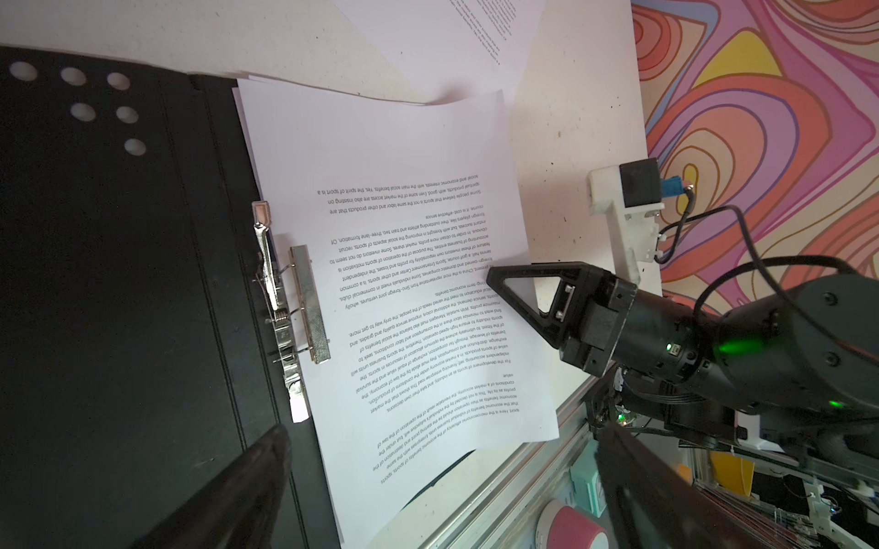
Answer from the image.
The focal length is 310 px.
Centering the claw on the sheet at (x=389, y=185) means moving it 0.039 metres to the left and 0.033 metres up.
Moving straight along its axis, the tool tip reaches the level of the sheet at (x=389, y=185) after 0.190 metres.
